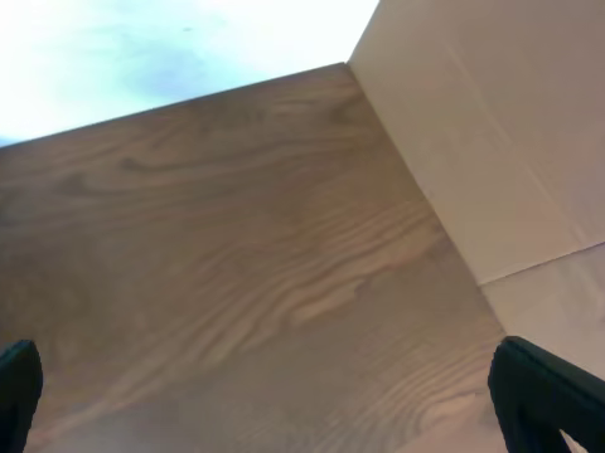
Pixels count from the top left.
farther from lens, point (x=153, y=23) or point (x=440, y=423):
Point (x=440, y=423)
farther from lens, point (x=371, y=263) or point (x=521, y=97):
Point (x=371, y=263)
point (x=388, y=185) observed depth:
62 cm
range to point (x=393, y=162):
64 cm
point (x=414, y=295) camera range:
57 cm
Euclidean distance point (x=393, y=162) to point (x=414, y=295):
20 cm
